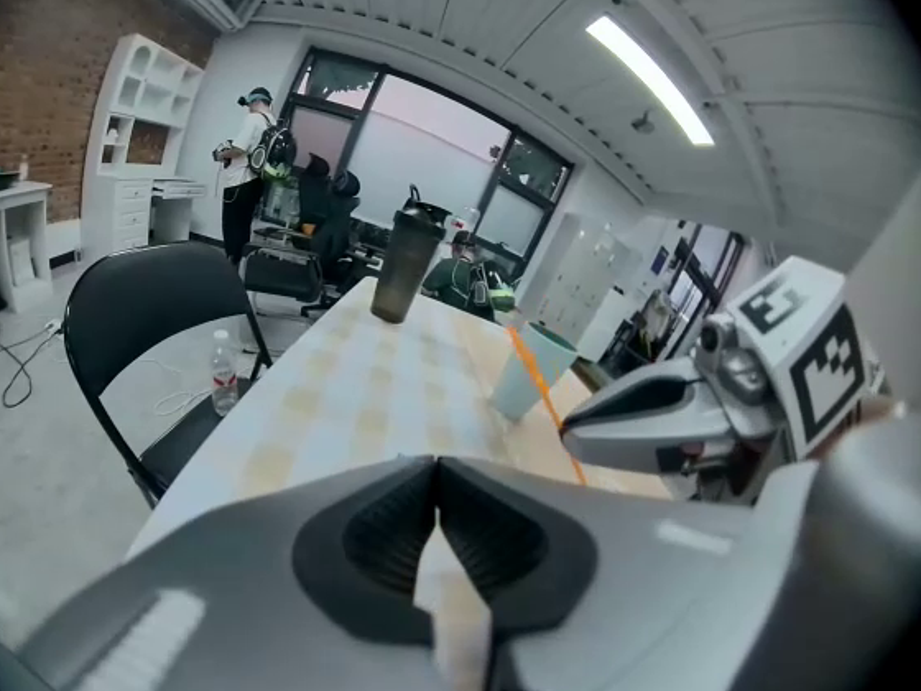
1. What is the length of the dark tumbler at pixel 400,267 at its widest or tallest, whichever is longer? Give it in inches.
Around 8.2 in, longest side.
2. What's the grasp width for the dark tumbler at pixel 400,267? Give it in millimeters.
roughly 77 mm
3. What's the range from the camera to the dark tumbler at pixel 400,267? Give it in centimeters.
Maybe 40.4 cm.
